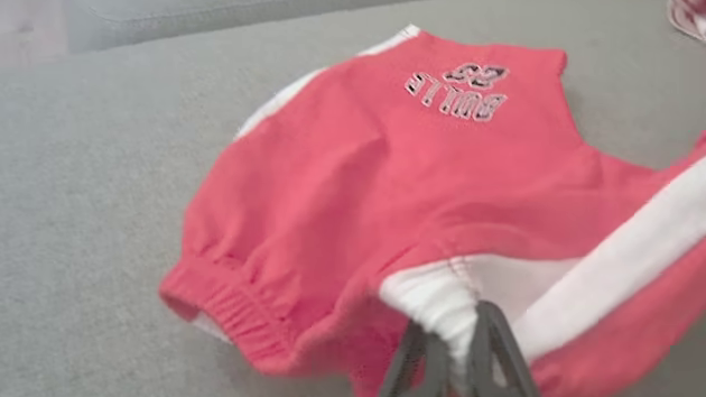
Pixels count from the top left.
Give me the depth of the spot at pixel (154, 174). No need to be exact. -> 0.33m
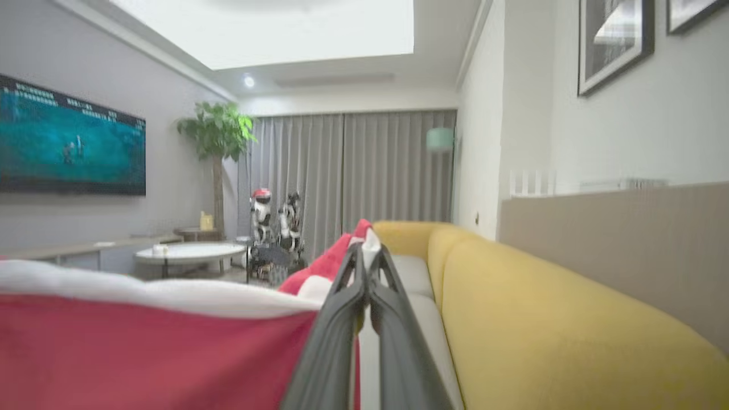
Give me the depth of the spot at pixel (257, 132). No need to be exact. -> 3.84m
